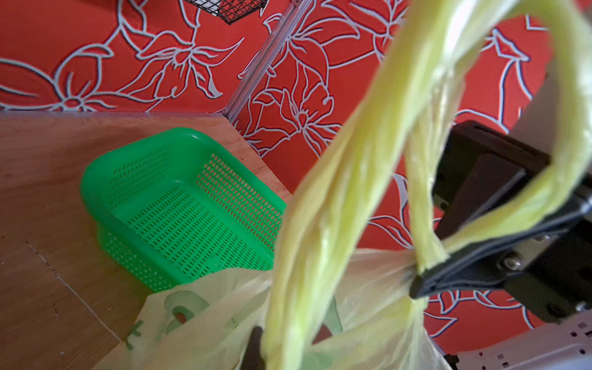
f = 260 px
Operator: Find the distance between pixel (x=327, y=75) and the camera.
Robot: approx. 28.5 inches
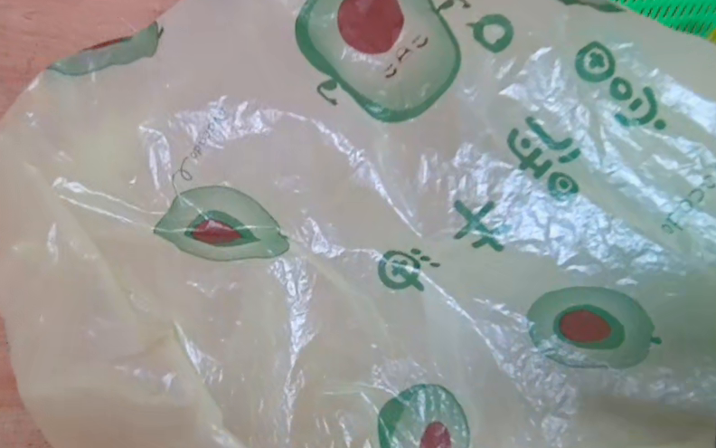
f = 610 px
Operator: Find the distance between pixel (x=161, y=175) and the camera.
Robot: approx. 8.2 inches
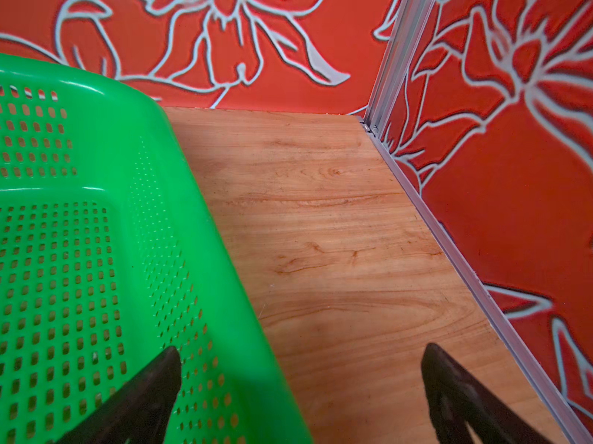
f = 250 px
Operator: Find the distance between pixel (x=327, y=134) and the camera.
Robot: approx. 15.8 inches
